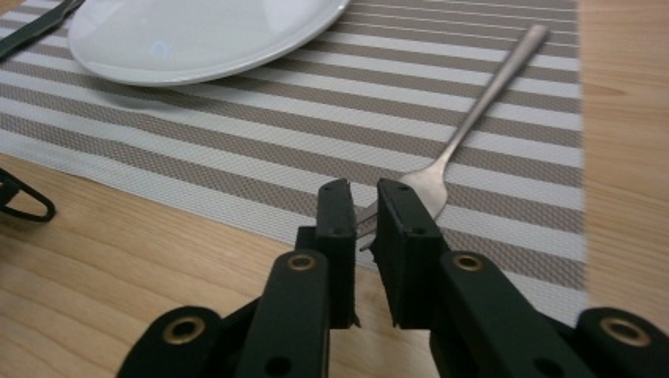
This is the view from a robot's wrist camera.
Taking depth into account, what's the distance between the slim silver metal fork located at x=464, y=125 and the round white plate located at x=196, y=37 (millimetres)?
187 mm.
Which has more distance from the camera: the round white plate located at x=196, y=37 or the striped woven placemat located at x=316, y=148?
The round white plate.
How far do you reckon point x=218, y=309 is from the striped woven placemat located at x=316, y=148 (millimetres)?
84 mm.
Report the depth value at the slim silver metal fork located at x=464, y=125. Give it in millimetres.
166 mm.
